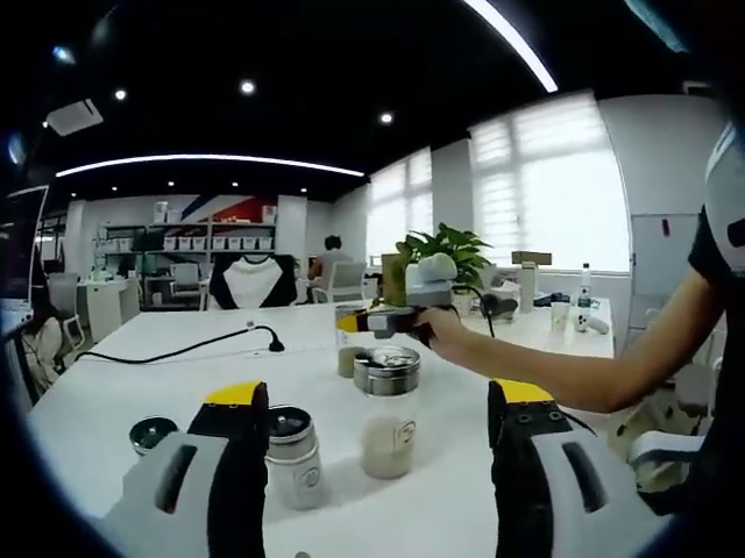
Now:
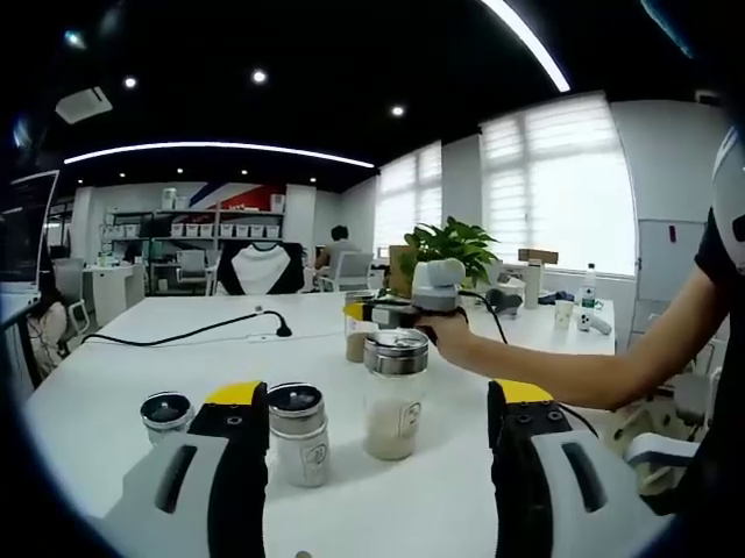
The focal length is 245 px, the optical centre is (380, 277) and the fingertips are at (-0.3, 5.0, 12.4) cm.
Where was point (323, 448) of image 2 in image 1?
[315, 471]
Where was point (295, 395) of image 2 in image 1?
[283, 420]
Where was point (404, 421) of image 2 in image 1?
[398, 440]
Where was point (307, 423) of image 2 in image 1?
[298, 448]
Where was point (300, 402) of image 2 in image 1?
[289, 427]
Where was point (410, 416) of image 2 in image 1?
[404, 435]
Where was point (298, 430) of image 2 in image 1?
[288, 455]
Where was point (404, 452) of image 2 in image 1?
[400, 471]
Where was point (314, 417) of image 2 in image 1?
[304, 441]
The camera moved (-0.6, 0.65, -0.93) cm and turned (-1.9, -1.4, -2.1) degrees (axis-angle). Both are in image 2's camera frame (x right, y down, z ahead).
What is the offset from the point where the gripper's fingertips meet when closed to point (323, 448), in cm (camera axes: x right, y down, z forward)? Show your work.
Match in image 1: (315, 471)
Lens distortion: too large to triangulate
Depth by eye ≈ 14.8 cm
Right of the camera ≈ -4.3 cm
Down from the camera ≈ 12.9 cm
From the fingertips = (right, down, depth) − fingertips = (-4.3, 12.9, 14.8) − (-0.3, 5.0, 12.4) = (-4.0, 7.9, 2.4) cm
Between the fingers? no
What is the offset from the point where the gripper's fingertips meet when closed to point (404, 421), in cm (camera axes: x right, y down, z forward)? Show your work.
Match in image 1: (398, 440)
Lens distortion: too large to triangulate
Depth by eye ≈ 18.1 cm
Right of the camera ≈ 2.1 cm
Down from the camera ≈ 12.2 cm
From the fingertips = (right, down, depth) − fingertips = (2.1, 12.2, 18.1) − (-0.3, 5.0, 12.4) = (2.4, 7.2, 5.7) cm
Between the fingers? no
